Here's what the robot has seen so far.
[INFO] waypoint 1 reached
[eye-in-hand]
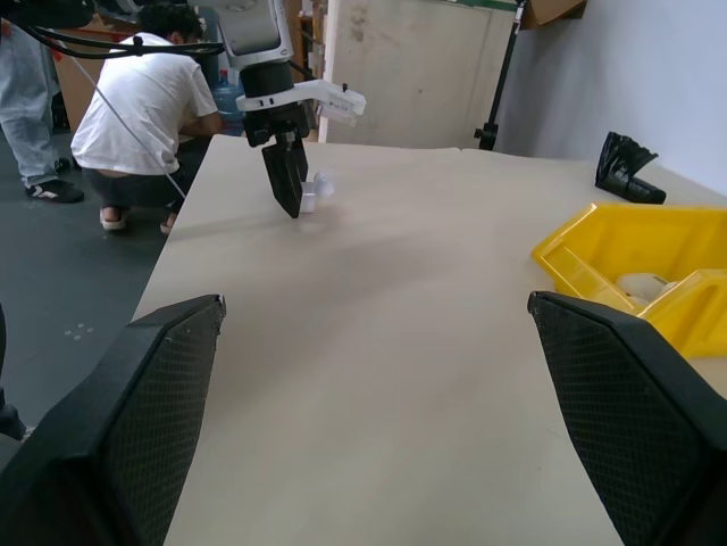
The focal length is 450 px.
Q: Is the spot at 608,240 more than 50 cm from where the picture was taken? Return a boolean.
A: false
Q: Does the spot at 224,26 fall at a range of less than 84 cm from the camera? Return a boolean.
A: true
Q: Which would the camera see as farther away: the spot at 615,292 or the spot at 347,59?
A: the spot at 347,59
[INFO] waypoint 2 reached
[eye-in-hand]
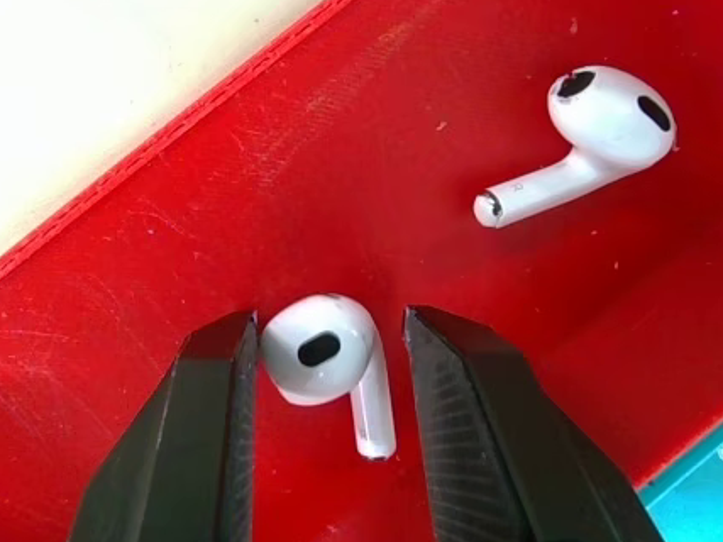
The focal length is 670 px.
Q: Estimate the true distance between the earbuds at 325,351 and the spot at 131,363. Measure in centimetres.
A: about 3.2 cm
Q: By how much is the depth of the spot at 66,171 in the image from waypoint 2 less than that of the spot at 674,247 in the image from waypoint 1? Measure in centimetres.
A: 31.7 cm
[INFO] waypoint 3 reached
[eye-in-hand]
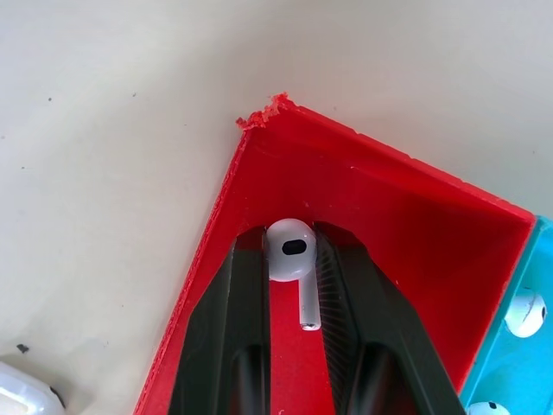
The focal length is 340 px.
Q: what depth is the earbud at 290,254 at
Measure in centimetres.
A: about 9.4 cm
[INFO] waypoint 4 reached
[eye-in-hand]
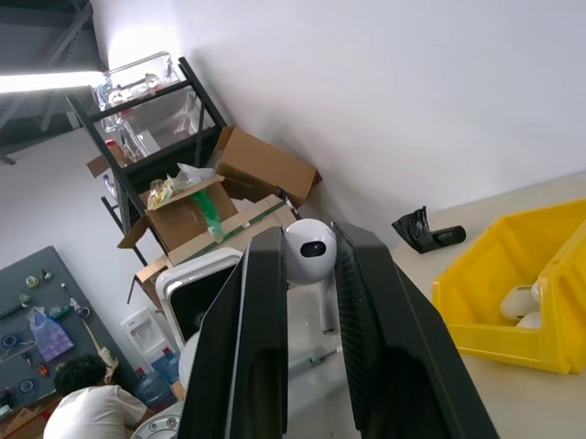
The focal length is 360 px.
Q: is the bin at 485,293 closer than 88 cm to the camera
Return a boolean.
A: true
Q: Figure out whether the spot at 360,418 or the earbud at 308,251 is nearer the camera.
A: the spot at 360,418
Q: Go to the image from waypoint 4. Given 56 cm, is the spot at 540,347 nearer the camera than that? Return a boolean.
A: true
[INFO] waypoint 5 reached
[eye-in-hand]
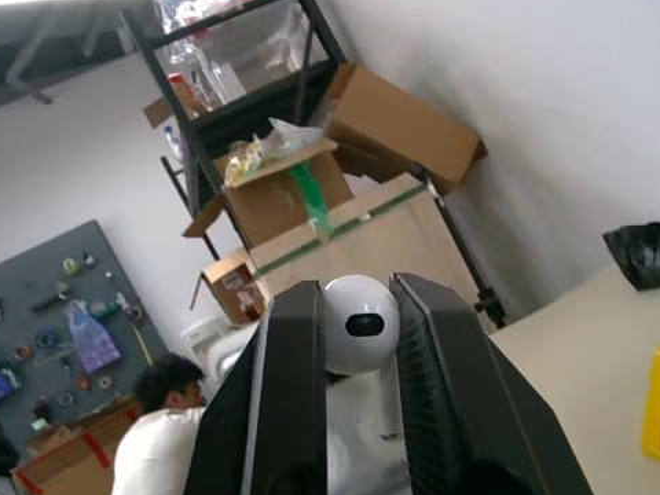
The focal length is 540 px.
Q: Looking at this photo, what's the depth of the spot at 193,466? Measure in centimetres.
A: about 6.0 cm
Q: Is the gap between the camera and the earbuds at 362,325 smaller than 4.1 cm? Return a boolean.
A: false
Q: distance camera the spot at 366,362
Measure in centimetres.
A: about 9.4 cm
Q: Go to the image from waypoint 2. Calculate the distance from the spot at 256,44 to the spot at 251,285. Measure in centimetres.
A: about 3.7 cm
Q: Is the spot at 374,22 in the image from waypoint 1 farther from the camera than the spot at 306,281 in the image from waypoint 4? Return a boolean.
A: true
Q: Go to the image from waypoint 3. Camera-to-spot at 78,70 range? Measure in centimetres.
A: about 9.4 cm
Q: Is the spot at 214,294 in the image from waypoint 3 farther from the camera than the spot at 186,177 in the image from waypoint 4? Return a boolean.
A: false
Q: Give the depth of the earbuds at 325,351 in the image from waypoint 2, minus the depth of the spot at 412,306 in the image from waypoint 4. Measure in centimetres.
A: 3.6 cm
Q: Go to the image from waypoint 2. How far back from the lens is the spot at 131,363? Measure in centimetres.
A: about 10.5 cm
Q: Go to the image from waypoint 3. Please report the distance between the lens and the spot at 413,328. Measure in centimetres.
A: about 6.2 cm
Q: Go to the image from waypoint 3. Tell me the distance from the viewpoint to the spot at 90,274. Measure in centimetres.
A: about 10.3 cm
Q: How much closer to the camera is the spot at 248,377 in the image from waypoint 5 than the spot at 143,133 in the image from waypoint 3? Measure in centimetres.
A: 2.9 cm
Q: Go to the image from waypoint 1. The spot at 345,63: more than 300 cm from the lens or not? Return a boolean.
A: false
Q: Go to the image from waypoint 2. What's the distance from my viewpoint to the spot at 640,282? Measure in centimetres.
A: about 12.8 cm
